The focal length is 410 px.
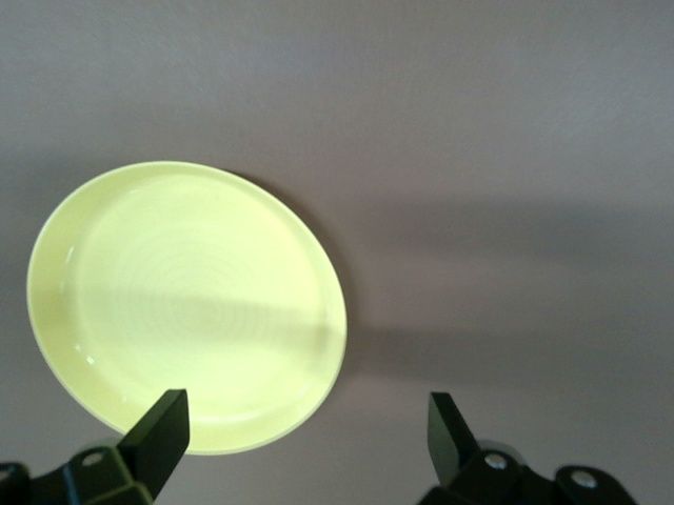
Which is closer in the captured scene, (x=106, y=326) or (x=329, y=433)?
(x=106, y=326)

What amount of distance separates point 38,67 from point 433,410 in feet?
0.860

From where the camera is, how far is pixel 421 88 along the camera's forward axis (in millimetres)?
215

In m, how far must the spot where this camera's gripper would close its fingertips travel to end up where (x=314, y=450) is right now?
0.147

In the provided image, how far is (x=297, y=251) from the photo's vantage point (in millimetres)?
236

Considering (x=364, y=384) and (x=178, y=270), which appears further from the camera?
(x=364, y=384)

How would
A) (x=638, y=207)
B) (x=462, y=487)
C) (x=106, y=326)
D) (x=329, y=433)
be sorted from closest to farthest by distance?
1. (x=462, y=487)
2. (x=638, y=207)
3. (x=106, y=326)
4. (x=329, y=433)

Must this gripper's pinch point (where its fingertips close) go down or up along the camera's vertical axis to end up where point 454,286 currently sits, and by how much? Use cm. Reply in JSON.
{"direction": "up", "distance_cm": 4.0}

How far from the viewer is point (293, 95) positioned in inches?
8.61

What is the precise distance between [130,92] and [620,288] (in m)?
0.305

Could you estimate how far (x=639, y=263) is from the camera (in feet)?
0.781

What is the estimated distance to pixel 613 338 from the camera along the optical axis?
25.3 centimetres

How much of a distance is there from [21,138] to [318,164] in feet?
0.561

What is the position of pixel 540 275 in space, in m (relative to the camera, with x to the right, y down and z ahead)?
(0.120, 0.013, 0.243)

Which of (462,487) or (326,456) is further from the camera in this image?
(326,456)

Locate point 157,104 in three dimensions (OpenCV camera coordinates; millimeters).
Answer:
(-100, -82, 223)

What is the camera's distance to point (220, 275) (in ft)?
0.799

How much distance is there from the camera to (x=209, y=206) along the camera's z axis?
23.1 cm

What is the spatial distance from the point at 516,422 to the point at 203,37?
303 mm

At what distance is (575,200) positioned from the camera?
229 millimetres

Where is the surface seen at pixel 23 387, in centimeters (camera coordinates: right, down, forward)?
(-22.0, 9.3, 28.2)

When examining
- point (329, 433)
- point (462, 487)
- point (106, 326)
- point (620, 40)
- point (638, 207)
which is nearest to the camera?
point (462, 487)

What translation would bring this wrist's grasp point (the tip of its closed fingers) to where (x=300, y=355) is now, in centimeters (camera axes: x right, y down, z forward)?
(-1.4, 0.3, 9.1)

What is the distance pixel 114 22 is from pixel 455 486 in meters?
0.256

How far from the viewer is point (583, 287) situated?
244mm

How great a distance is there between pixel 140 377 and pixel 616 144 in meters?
0.318

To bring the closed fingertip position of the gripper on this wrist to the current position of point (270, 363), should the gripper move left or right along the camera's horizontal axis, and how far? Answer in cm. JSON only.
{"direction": "left", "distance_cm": 3.3}
